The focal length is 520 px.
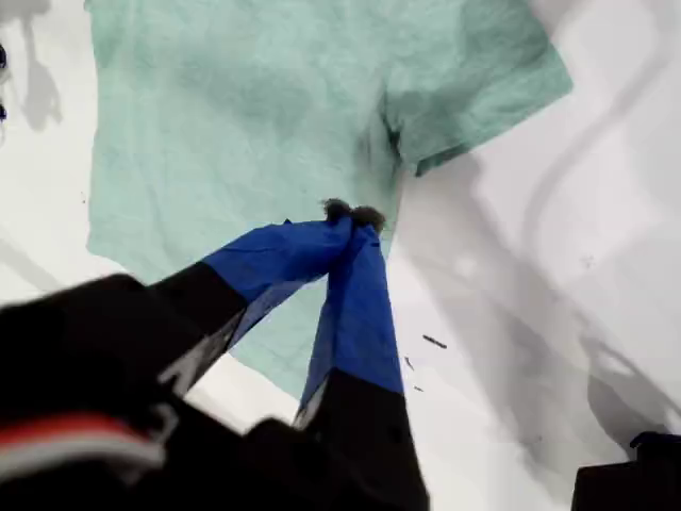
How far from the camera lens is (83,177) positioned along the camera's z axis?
477 millimetres

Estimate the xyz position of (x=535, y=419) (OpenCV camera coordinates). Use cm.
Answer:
(11.4, 9.5, 30.2)

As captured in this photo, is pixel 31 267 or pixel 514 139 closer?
pixel 514 139

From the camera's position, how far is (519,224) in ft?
0.933

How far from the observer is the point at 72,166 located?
481mm

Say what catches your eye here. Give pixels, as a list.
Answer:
- shirt (233,108)

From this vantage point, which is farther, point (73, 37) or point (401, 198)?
point (73, 37)

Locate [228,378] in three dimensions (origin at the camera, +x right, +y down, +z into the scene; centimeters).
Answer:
(-9.0, 10.1, 43.1)

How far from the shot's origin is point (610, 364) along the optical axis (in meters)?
0.275

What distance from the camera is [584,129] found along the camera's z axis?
0.255m

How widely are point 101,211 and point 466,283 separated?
33.7cm

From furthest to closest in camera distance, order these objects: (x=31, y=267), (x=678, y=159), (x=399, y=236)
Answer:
1. (x=31, y=267)
2. (x=399, y=236)
3. (x=678, y=159)

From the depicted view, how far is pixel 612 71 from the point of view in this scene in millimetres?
240

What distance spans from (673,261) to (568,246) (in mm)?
46

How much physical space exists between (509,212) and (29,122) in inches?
17.81

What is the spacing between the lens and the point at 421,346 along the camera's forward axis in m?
0.331

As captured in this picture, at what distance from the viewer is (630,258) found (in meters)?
0.259

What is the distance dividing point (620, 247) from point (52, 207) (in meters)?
0.486
